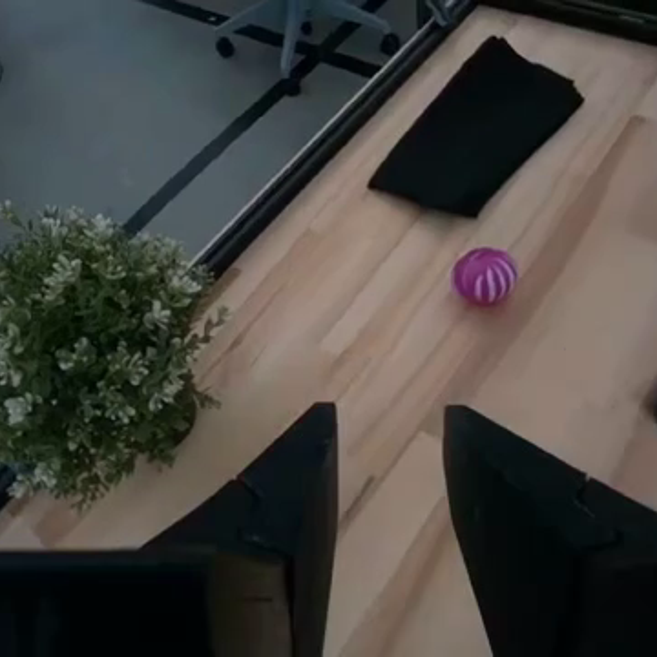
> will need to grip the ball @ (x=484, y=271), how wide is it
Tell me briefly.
About 51 mm.
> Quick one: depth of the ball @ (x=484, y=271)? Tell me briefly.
490 mm.
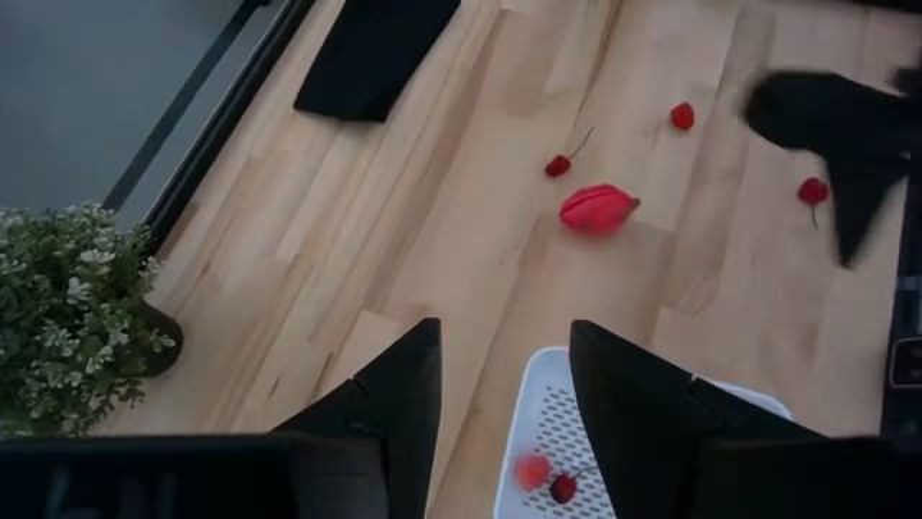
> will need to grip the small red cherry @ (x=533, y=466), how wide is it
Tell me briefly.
About 31 mm.
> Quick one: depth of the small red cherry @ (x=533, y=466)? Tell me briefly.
400 mm.
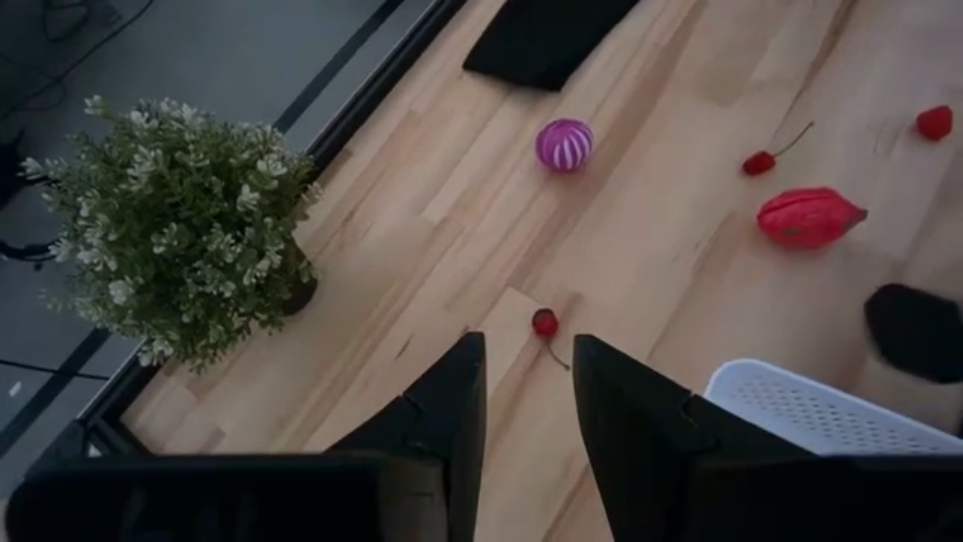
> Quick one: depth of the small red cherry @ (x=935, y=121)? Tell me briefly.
419 mm.
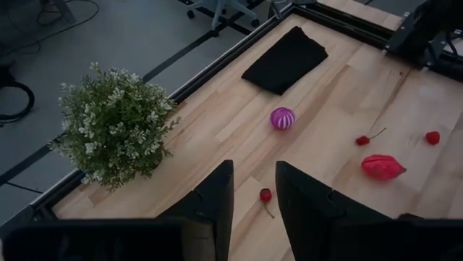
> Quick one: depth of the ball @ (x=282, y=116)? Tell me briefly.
498 mm.
